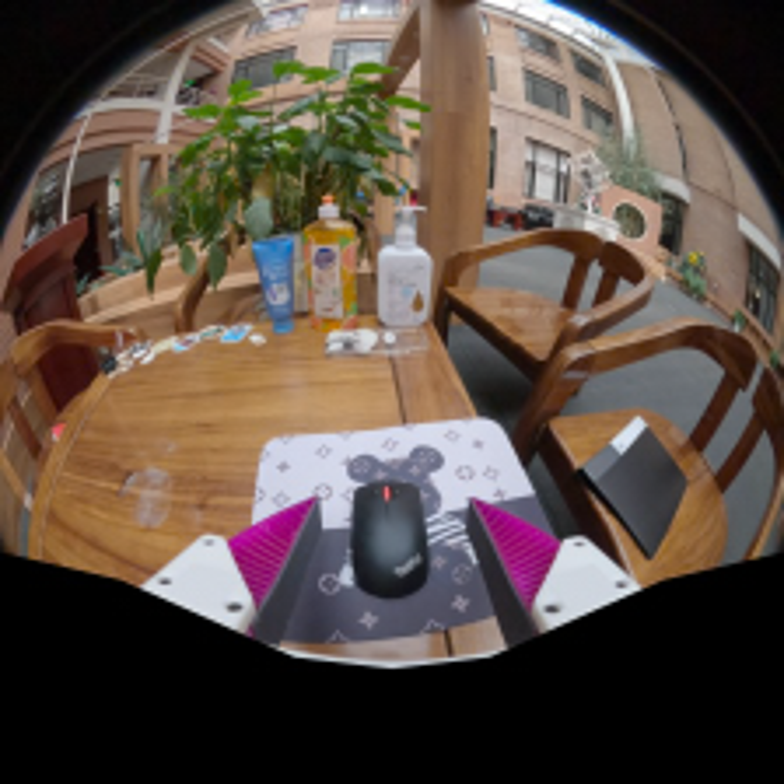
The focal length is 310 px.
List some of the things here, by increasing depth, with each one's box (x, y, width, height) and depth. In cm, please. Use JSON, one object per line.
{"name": "black computer mouse", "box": [350, 483, 80, 115], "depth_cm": 19.7}
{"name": "mouse pad", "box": [252, 416, 301, 228], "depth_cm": 28.2}
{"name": "yellow dish soap bottle", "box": [304, 196, 53, 136], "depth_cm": 40.5}
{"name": "blue squeeze tube", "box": [252, 234, 42, 98], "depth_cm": 42.3}
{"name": "white pump bottle", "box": [378, 206, 56, 123], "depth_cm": 44.9}
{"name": "wooden chair", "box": [434, 228, 220, 154], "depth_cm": 89.9}

